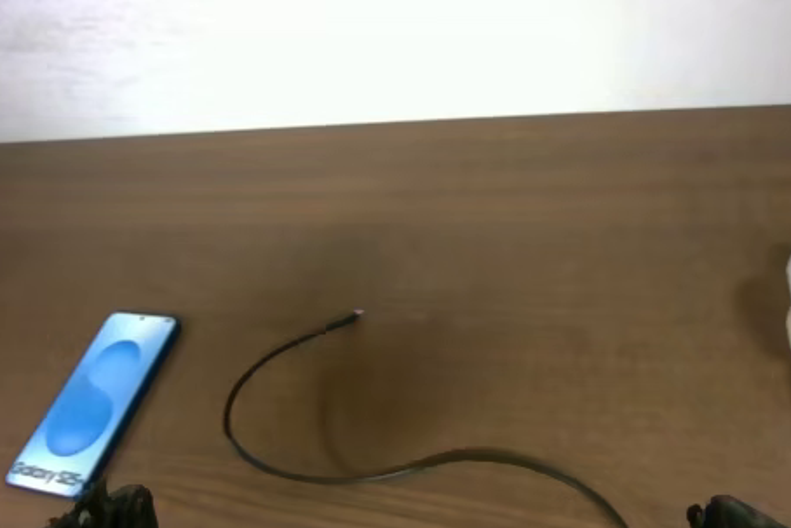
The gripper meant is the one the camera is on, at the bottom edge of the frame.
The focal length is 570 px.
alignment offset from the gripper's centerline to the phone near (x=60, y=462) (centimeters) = 27.8 left / 20.3 down
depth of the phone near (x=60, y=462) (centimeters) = 41.6
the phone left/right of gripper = left
